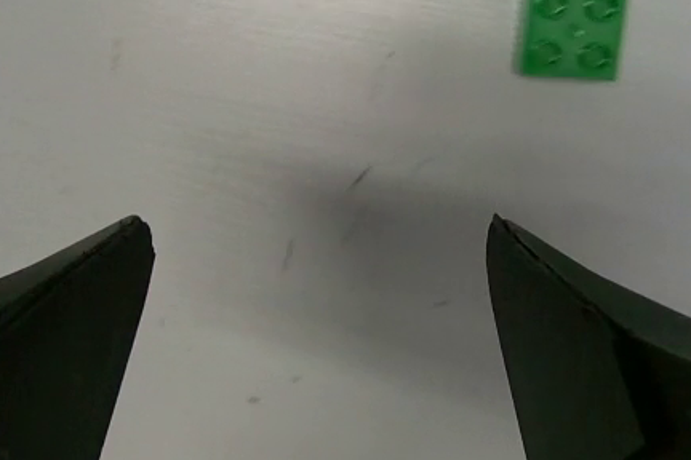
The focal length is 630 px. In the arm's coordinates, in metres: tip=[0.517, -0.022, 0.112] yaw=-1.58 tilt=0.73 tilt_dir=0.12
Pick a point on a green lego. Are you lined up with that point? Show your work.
Green lego: pixel (573, 21)
Where the gripper would land if lowered straight down: (357, 165)
Offset right in the image ≈ 0.074 m
Offset up in the image ≈ 0.054 m
Image right, in the arm's axes = (cos(yaw), sin(yaw)) = (cos(-1.58), sin(-1.58)) = (-0.009, -1.000)
Image up, in the arm's axes = (-sin(yaw), cos(yaw)) = (1.000, -0.009)
Move = offset right × image right + offset up × image up = 0.074 × (-0.009, -1.000) + 0.054 × (1.000, -0.009) = (0.053, -0.074) m
Target = tip + move = (0.517, -0.022) + (0.053, -0.074) = (0.570, -0.096) m
Length of the move = √(0.053² + (-0.074)²) = 0.091 m
Lined up (within 0.02 m)? 0.091 ≥ 0.02, so no
